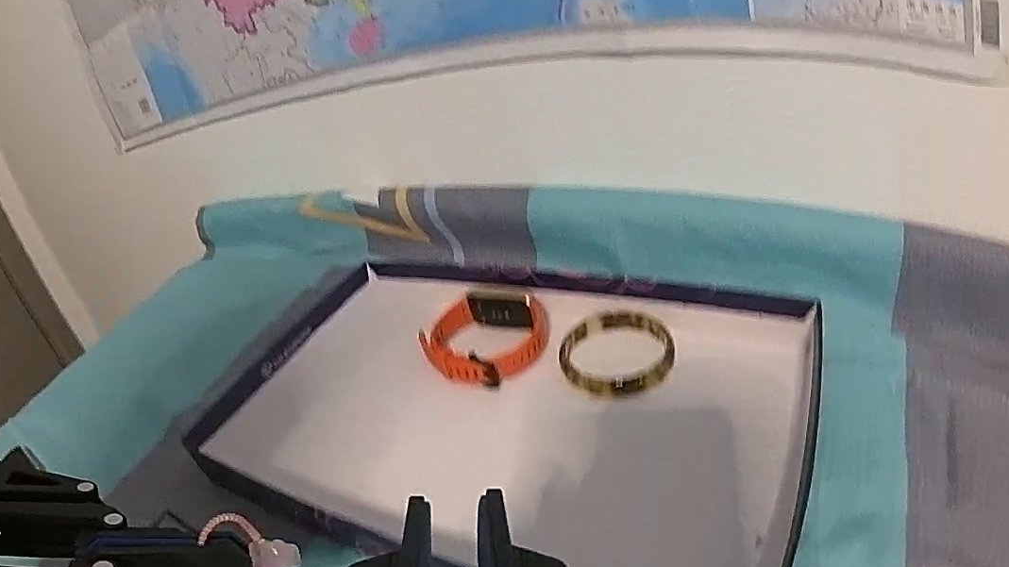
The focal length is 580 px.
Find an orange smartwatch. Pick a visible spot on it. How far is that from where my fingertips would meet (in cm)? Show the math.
Where the fingertips would meet: pixel (454, 530), depth ≈ 12.9 cm
Orange smartwatch: pixel (517, 311), depth ≈ 33.2 cm
Forward = object depth − fingertip depth = 33.2 − 12.9 = 20.3 cm
Right of the fingertips ≈ 3.8 cm
Down from the fingertips ≈ -7.0 cm
Straight-line distance = √(forward² + right² + down²) = √(20.3² + 3.8² + (-7.0)²) = 21.8 cm
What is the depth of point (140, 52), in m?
0.537
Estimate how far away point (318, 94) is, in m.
0.453
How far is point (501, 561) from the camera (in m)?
0.095
